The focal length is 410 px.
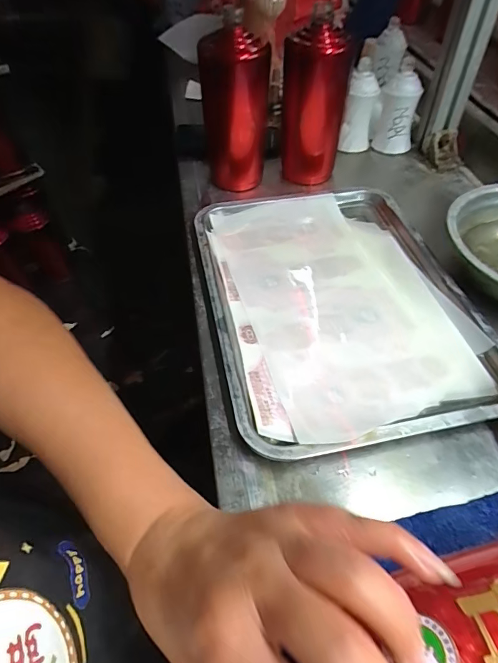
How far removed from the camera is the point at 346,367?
0.373 m

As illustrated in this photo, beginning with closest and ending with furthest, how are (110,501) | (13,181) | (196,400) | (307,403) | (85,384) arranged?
(110,501) → (85,384) → (307,403) → (196,400) → (13,181)

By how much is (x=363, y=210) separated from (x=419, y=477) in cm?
35.6

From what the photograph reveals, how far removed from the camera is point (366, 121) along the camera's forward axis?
0.647 metres

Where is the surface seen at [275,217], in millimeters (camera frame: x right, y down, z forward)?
(34, -146, 520)

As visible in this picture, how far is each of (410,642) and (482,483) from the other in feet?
0.677

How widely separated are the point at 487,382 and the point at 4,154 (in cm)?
109.4

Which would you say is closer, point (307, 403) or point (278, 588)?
point (278, 588)

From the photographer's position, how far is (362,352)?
38.6cm

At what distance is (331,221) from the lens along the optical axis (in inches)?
20.57

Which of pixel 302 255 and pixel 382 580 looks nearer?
pixel 382 580

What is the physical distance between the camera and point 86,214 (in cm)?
110.8

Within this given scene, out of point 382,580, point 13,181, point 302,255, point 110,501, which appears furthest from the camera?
point 13,181

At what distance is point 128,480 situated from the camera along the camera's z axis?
22.6 cm

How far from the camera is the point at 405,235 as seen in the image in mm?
506

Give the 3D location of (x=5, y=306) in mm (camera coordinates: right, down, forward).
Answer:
(-168, -17, 284)

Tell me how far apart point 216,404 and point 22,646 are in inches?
8.06

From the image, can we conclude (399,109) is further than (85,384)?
Yes

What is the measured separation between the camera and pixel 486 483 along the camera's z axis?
0.314 meters

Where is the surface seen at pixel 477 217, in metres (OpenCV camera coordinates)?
(0.278, -0.139, 0.493)

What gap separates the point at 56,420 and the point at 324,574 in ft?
0.567

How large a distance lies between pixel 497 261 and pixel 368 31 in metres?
0.699

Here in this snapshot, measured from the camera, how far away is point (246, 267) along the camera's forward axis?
0.467 meters
